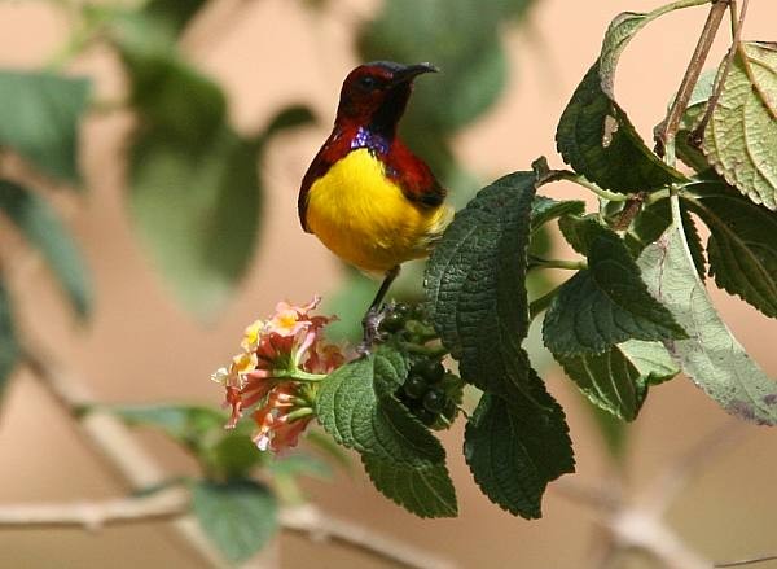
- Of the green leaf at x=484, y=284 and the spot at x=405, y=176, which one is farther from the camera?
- The spot at x=405, y=176.
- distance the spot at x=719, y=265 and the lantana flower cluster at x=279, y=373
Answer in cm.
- 10.2 centimetres.
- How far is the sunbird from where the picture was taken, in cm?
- 54.7 centimetres.
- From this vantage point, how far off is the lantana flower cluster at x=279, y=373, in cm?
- 49.5 centimetres.
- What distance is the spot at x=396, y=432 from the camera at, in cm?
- 47.5 centimetres.
